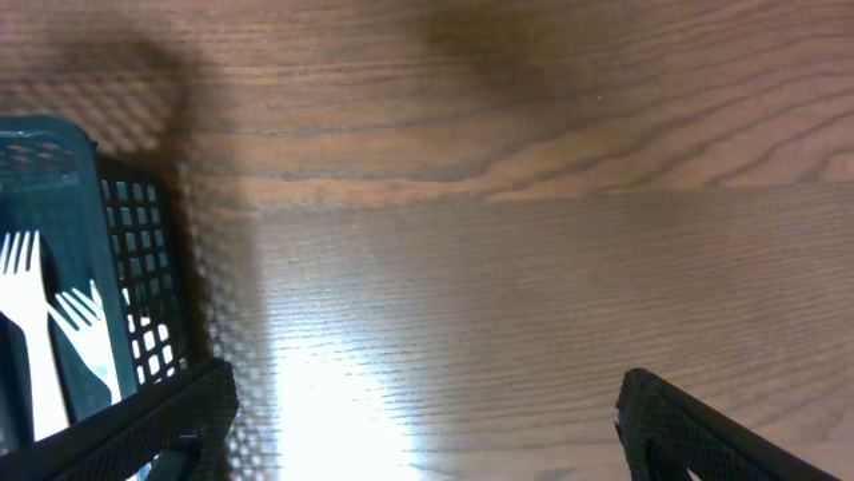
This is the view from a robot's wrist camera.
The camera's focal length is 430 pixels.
- How far forward until the jaws are level with the white fork seen at (22, 289)? Tell me briefly.
- 0.136 m or so.
- left/right distance from the fingertips to the white fork seen at (22, 289)
Tell me briefly.
- Roughly 0.229 m to the left.
